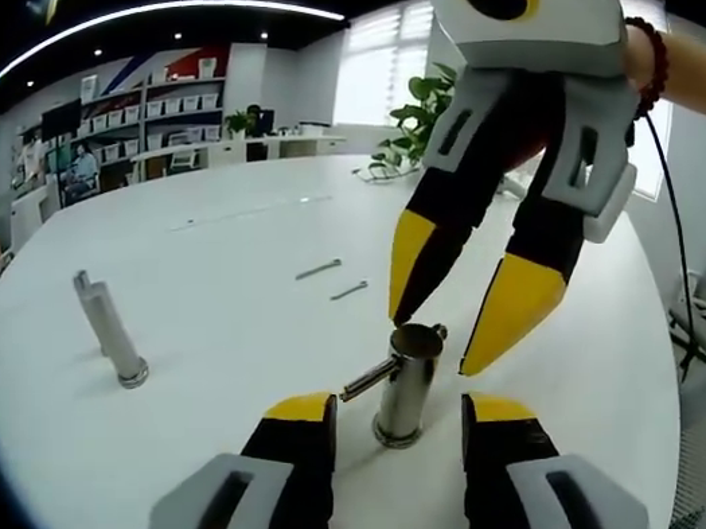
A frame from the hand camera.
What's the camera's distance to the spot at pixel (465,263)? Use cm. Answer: Roughly 29.9 centimetres.
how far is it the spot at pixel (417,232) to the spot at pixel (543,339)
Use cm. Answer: 16.3 centimetres
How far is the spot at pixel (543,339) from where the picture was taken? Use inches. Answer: About 7.2 inches from the camera.
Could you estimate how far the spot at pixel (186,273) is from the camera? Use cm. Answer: 25.1 centimetres or so.
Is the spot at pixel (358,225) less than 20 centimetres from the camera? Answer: no
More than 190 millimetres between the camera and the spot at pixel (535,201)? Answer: no
